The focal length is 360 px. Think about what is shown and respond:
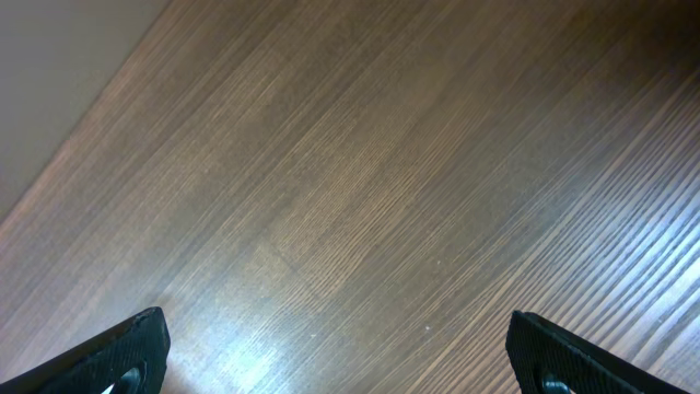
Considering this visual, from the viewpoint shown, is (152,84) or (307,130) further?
(152,84)

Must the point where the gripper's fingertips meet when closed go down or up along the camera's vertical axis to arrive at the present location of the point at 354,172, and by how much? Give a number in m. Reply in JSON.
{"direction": "up", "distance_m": 0.060}

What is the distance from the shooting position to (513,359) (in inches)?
3.69

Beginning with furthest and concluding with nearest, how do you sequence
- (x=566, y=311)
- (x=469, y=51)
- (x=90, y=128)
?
(x=90, y=128) → (x=469, y=51) → (x=566, y=311)

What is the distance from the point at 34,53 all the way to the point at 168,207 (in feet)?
0.64

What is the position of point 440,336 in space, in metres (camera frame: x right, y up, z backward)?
(0.094, -0.142, -0.356)

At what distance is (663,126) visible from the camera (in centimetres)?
33.8

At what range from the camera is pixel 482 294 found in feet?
1.16

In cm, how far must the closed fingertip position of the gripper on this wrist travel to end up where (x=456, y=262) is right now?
28.9

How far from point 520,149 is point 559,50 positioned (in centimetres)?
10.9

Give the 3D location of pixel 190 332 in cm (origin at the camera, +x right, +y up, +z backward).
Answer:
(-17.7, -15.5, -40.1)

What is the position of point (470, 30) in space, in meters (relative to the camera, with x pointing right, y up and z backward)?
(0.132, 0.177, -0.376)

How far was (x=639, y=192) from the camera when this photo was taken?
0.34 m

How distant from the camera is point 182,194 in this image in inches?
16.43

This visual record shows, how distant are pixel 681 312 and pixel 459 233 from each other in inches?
8.18

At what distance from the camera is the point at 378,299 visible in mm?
369

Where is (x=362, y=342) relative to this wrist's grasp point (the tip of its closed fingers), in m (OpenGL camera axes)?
(0.017, -0.117, -0.274)

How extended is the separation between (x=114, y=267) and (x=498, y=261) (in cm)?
43.8

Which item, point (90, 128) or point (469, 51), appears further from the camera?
point (90, 128)

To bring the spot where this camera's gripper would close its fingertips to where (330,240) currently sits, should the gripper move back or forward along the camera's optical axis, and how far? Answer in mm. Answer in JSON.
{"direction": "forward", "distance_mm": 288}

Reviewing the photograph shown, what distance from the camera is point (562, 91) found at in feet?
1.17

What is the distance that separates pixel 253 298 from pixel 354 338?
120 millimetres

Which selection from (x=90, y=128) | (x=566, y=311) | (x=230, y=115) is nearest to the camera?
(x=566, y=311)

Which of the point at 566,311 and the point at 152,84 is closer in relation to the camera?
the point at 566,311

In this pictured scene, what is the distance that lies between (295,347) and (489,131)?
1.001ft

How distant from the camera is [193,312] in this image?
403 millimetres

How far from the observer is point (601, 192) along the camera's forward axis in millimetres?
342
